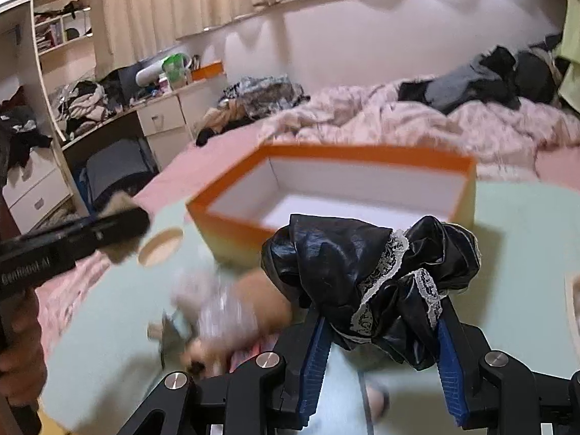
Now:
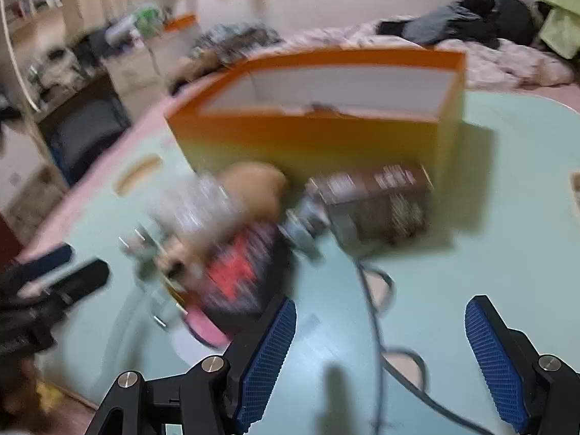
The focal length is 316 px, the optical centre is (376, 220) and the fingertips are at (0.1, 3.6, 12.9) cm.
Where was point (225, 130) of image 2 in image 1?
[243, 234]
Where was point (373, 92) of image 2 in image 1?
[387, 192]
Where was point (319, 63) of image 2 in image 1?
[335, 157]
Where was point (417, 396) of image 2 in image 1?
out of view
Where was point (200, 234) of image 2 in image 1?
[219, 341]
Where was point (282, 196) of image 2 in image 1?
[295, 309]
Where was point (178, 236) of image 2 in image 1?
[198, 335]
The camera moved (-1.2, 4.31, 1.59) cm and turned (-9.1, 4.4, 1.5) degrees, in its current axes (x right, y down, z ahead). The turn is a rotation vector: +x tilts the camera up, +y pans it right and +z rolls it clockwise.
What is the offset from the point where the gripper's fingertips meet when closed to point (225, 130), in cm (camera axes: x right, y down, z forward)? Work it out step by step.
In image 1: (243, 234)
Lens distortion: too large to triangulate
Depth ≈ 20.3 cm
Right of the camera ≈ -10.9 cm
Down from the camera ≈ -6.5 cm
From the fingertips = (right, down, depth) - fingertips = (-10.9, -6.5, 20.3) - (0.1, 3.6, 12.9) = (-11.0, -10.1, 7.4) cm
Between the fingers? no
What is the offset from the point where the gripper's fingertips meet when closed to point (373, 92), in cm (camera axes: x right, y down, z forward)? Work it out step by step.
In image 1: (387, 192)
Lens distortion: too large to triangulate
Depth ≈ 27.9 cm
Right of the camera ≈ -0.3 cm
Down from the camera ≈ -12.0 cm
From the fingertips = (right, down, depth) - fingertips = (-0.3, -12.0, 27.9) - (0.1, 3.6, 12.9) = (-0.4, -15.6, 15.0) cm
Between the fingers? no
